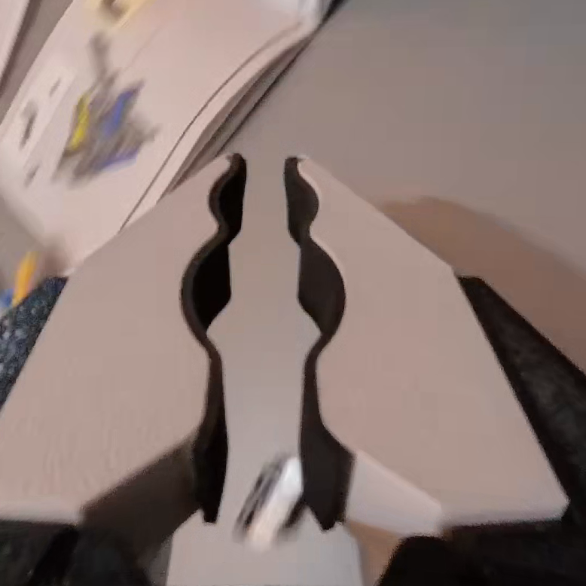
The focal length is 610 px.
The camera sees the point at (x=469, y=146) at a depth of 19.2 cm.
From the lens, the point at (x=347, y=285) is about 9.6 cm away.
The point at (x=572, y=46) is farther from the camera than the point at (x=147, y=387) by 10.8 cm.
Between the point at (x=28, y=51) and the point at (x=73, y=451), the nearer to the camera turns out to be the point at (x=73, y=451).
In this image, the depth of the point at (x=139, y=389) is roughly 7.8 cm.
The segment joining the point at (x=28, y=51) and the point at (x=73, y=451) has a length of 27.2 cm.
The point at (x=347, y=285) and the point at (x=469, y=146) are 11.7 cm apart.
